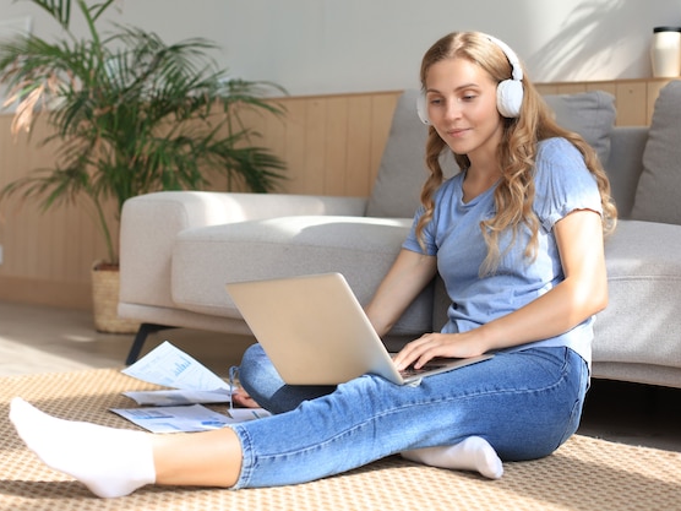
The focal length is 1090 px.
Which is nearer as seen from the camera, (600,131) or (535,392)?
(535,392)

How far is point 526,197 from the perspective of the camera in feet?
6.08

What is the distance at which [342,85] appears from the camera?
3.89 meters

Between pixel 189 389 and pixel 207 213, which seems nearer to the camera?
pixel 189 389

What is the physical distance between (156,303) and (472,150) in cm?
124

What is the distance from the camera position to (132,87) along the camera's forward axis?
3776 mm

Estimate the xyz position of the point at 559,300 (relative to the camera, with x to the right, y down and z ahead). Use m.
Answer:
(0.36, 0.07, 1.76)

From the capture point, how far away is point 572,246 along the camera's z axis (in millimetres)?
1806

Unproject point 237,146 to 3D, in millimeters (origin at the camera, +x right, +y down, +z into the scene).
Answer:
(-397, -418, 4173)

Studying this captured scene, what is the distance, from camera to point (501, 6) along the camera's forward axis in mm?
3477

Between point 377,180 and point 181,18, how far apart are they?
1559 mm

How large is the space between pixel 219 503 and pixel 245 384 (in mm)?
507

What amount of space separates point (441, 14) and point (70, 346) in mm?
1636

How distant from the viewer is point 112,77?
388 cm

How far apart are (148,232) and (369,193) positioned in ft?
3.52

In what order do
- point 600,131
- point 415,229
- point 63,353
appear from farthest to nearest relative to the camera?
point 63,353 → point 600,131 → point 415,229

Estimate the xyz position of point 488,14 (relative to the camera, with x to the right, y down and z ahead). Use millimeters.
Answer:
(477, -780, 3507)

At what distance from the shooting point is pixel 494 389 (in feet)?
5.52

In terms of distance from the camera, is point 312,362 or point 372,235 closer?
point 312,362

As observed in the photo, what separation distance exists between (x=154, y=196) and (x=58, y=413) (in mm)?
789

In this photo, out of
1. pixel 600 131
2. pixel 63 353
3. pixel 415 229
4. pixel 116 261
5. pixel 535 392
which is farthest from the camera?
pixel 116 261

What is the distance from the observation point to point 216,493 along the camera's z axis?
1.55 m

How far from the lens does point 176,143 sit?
3704 mm
